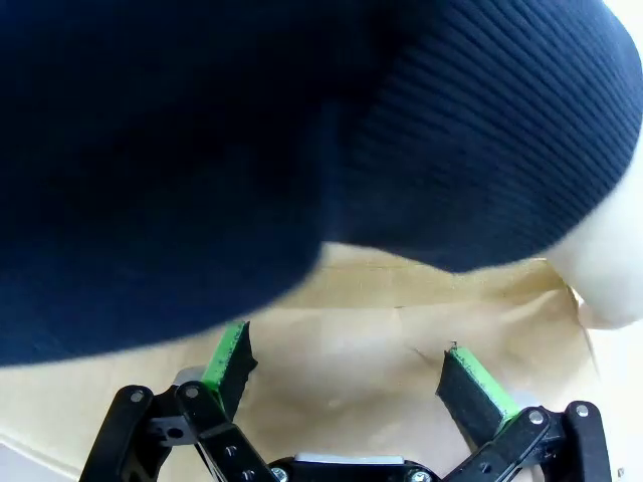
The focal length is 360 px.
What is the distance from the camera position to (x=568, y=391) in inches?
8.47

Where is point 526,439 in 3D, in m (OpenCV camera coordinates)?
(0.059, 0.056, 0.083)

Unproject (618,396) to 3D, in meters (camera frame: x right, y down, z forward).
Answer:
(0.234, 0.119, 0.202)

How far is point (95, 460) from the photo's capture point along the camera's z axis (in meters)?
0.077

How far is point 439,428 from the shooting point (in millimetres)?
218

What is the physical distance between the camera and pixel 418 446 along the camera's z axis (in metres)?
0.211

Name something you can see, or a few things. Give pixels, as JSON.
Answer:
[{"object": "cardboard", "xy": [402, 292]}, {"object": "dark sleeve", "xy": [251, 151]}]

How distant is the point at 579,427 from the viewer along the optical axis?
8.2cm

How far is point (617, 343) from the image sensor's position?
0.767ft

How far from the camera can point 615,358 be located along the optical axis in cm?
22.5

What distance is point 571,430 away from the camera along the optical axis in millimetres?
84
